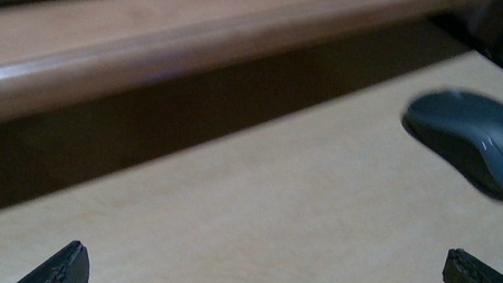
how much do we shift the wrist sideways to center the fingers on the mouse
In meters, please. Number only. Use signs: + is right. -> +0.147
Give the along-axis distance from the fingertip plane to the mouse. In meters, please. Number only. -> 0.168
